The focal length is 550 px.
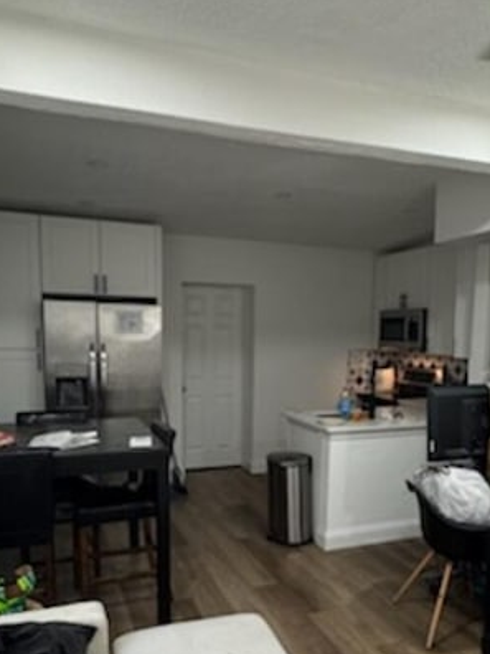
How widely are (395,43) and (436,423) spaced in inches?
74.2

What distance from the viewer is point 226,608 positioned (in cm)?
295

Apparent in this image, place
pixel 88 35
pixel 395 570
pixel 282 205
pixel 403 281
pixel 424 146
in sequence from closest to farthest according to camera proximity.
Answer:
1. pixel 88 35
2. pixel 424 146
3. pixel 395 570
4. pixel 282 205
5. pixel 403 281

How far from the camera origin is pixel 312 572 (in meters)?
3.41

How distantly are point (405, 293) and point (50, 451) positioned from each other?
4328mm

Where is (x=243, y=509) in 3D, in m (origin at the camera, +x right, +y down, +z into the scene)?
(0.00, 1.66, 4.72)

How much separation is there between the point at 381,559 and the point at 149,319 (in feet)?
9.15

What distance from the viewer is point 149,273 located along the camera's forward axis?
5.16 m

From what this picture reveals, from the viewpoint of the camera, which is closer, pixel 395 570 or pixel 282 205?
pixel 395 570

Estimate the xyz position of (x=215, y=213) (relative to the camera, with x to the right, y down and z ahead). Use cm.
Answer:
(-24, -94, 507)

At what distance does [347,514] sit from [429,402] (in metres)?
1.28

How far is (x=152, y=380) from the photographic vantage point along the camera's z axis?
494 cm

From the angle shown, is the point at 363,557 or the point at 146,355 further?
the point at 146,355

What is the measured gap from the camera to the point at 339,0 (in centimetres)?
201

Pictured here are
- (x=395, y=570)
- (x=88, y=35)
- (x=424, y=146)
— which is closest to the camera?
(x=88, y=35)

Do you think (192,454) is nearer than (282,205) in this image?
No

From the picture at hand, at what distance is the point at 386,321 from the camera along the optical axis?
582 centimetres

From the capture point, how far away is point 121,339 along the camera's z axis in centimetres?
485

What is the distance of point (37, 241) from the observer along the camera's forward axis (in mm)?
4884

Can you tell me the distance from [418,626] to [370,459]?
1.37 meters

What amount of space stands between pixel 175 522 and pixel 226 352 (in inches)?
88.6

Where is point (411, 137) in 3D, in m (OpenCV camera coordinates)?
(0.83, -0.89, 2.80)

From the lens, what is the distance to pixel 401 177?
157 inches
